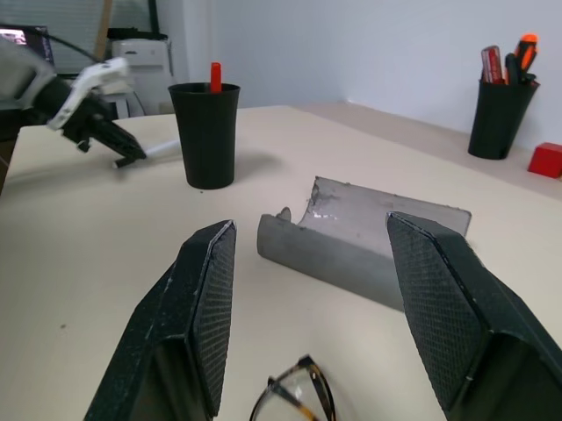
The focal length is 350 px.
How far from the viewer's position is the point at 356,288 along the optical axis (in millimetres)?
258

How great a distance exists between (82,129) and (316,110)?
1.798 feet

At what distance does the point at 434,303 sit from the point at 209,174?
1.179 feet

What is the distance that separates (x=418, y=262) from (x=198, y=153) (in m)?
0.345

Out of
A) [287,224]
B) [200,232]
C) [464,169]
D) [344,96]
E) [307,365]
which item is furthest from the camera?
[344,96]

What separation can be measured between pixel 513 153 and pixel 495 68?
0.159m

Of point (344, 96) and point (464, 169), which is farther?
point (344, 96)

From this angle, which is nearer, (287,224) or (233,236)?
(233,236)

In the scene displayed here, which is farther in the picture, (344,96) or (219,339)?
(344,96)

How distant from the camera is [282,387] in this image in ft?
0.622

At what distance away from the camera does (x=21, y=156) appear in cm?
49.1

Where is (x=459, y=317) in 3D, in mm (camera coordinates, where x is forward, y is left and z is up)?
(63, -34, -20)

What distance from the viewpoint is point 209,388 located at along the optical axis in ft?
0.217

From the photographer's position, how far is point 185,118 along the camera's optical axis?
1.220 ft

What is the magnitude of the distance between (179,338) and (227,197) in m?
0.347

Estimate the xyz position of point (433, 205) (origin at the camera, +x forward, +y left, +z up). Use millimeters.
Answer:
(302, -136, 2)

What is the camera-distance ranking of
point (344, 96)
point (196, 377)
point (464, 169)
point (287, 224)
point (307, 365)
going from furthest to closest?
1. point (344, 96)
2. point (464, 169)
3. point (287, 224)
4. point (307, 365)
5. point (196, 377)

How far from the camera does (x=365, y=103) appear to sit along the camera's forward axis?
35.38 inches

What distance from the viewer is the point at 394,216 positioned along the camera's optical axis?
0.327 ft

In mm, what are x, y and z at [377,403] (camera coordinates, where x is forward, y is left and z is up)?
(183, -53, -104)

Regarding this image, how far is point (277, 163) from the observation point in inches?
19.74

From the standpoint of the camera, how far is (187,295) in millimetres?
65

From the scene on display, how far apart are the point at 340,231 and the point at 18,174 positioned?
1.335 ft
